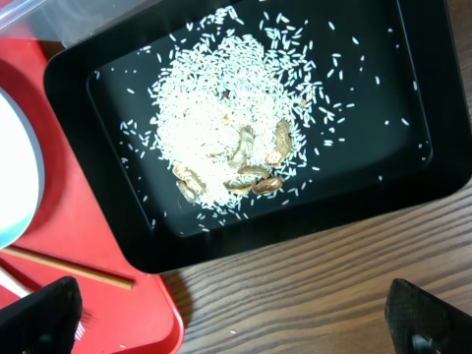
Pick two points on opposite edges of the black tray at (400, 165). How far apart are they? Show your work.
Real size: about 27.2 cm
Opposite edges: (77, 157), (457, 61)
Size in pixels = sqrt((457 - 77)^2 + (157 - 61)^2) = 392 px
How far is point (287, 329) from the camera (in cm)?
31.0
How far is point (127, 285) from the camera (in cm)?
31.8
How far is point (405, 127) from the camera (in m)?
0.241
